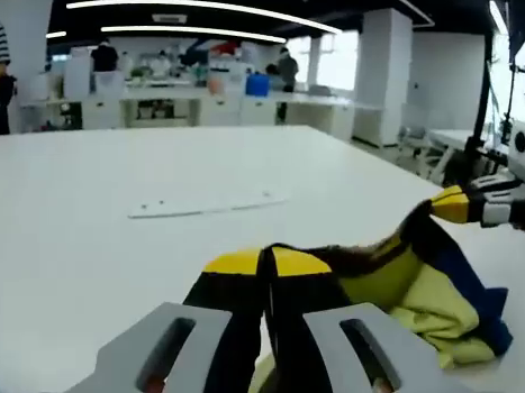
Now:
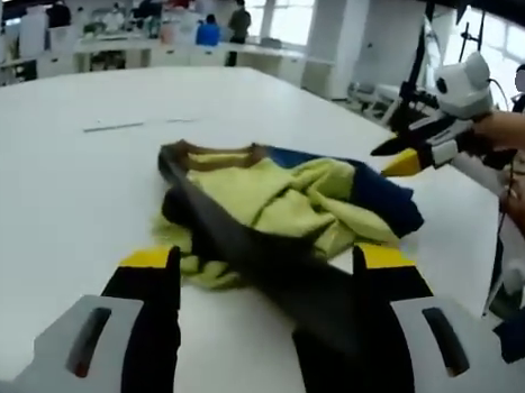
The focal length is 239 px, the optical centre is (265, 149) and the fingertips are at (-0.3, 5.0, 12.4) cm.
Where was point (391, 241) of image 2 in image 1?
[488, 360]
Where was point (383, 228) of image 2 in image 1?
[479, 343]
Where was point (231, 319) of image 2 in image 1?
out of view
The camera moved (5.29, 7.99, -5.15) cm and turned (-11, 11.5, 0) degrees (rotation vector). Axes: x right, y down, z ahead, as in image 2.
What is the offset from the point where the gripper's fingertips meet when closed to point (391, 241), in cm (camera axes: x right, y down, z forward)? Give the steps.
Same point in image 1: (488, 360)
Lens distortion: too large to triangulate
Depth by eye ≈ 22.1 cm
Right of the camera ≈ 13.9 cm
Down from the camera ≈ 10.2 cm
From the fingertips = (right, down, depth) - fingertips = (13.9, 10.2, 22.1) - (-0.3, 5.0, 12.4) = (14.2, 5.2, 9.7) cm
Would the fingertips close on that exact spot? no
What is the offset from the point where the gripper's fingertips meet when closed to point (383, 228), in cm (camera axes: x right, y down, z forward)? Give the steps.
Same point in image 1: (479, 343)
Lens distortion: too large to triangulate
Depth by eye ≈ 21.0 cm
Right of the camera ≈ 11.9 cm
Down from the camera ≈ 8.0 cm
From the fingertips = (right, down, depth) - fingertips = (11.9, 8.0, 21.0) - (-0.3, 5.0, 12.4) = (12.2, 3.0, 8.6) cm
Would the fingertips close on that exact spot? no
